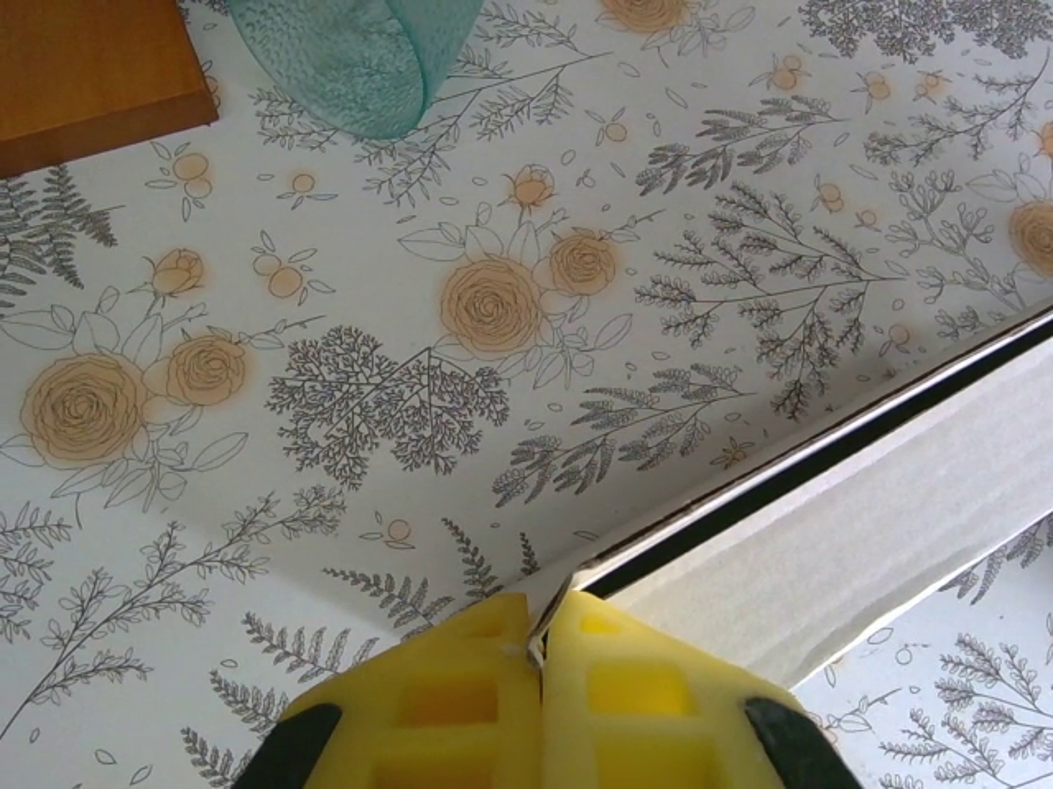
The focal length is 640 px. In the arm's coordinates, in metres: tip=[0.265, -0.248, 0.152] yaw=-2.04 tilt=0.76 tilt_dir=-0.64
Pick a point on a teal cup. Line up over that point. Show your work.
Teal cup: at (367, 64)
Going straight down, the gripper lands at: (481, 606)
Gap right in the image ≈ -0.051 m
Gap up in the image ≈ 0.216 m
Image right, in the arm's axes = (cos(yaw), sin(yaw)) = (cos(-2.04), sin(-2.04)) = (-0.452, -0.892)
Image up, in the arm's axes = (-sin(yaw), cos(yaw)) = (0.892, -0.452)
Move = gap right · image right + gap up · image up = -0.051 · (-0.452, -0.892) + 0.216 · (0.892, -0.452) = (0.216, -0.052) m
Target = tip + move = (0.265, -0.248) + (0.216, -0.052) = (0.481, -0.300) m
Distance to move = √(0.216² + (-0.052)²) = 0.222 m
Lined up already (within 0.02 m)? 0.222 ≥ 0.02, so no
